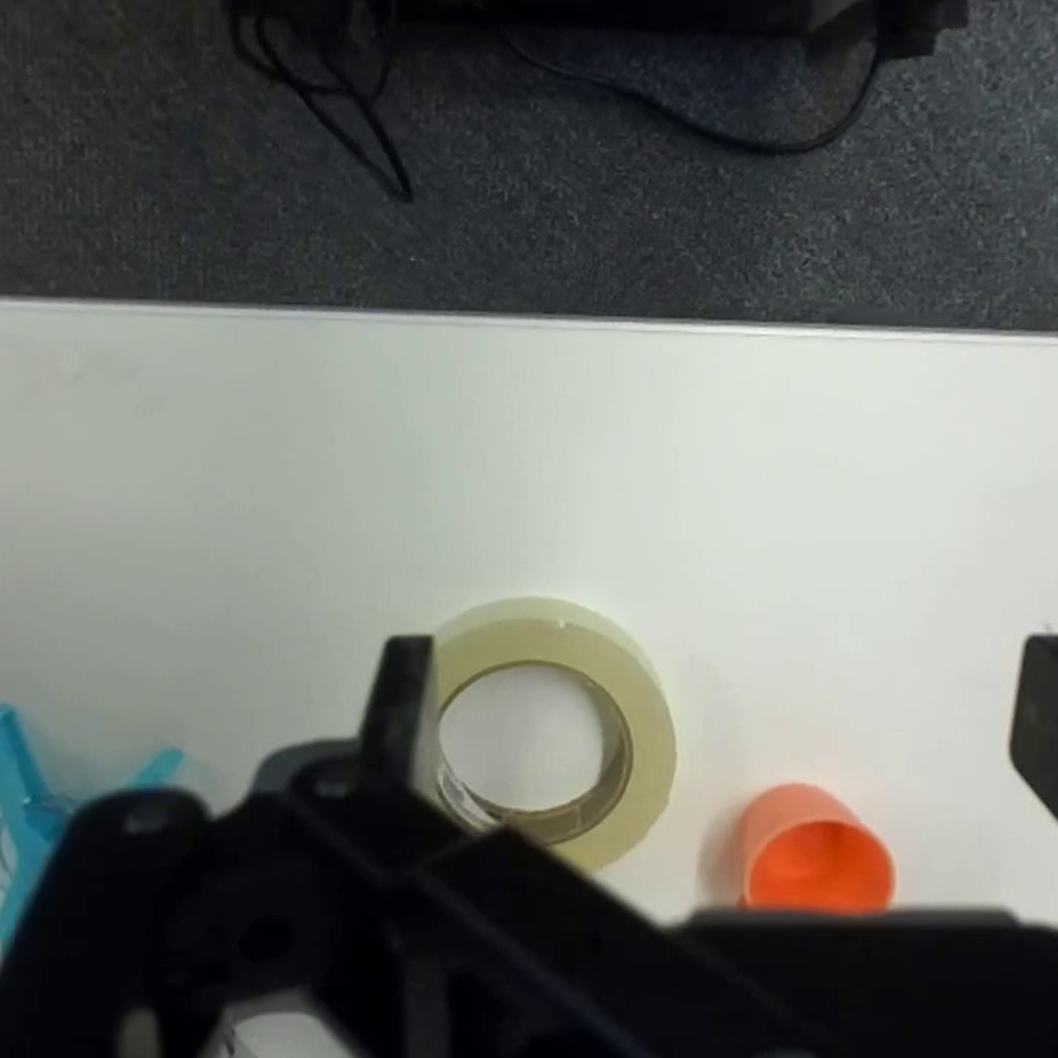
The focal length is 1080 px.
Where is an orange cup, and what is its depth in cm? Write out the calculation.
Position in the image: (819, 864)
Edge pixels: (738, 848), (885, 848)
Apparent size = 885 - 738 = 147 px
True size ≈ 6.0 cm
Distance = focal length · true size / apparent size = 1080 · 6.0 / 147 = 44.1 cm
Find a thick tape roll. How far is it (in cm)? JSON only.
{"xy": [512, 634], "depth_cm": 41.8}
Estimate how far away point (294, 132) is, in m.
1.126
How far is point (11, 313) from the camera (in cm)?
41.6
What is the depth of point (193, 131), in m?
1.126
